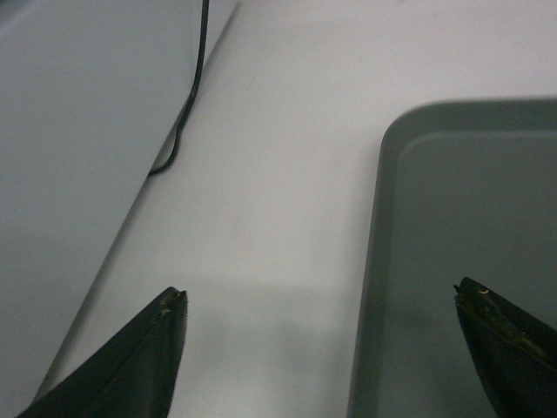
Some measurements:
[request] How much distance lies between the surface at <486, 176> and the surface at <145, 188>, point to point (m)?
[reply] I get 0.211 m.
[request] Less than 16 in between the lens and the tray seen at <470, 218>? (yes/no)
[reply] Yes
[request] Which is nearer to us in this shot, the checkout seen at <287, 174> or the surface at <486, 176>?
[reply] Going with the surface at <486, 176>.
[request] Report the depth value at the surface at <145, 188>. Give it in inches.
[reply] Close to 9.6 in.
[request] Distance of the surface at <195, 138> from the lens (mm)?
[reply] It's about 264 mm away.
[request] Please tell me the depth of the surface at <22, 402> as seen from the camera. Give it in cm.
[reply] 14.9 cm from the camera.
